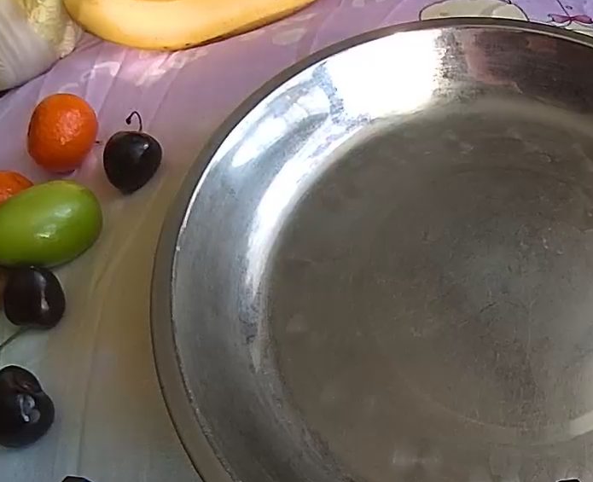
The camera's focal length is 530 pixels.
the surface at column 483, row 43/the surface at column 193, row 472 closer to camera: The surface at column 193, row 472.
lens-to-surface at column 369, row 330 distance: 17cm.
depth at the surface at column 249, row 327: 17cm.
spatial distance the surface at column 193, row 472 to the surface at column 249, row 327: 5cm.
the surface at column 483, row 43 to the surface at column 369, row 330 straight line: 14cm.
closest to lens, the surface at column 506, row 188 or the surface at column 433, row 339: The surface at column 433, row 339.
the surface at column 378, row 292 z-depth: 18cm.
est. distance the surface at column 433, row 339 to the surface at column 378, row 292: 3cm.
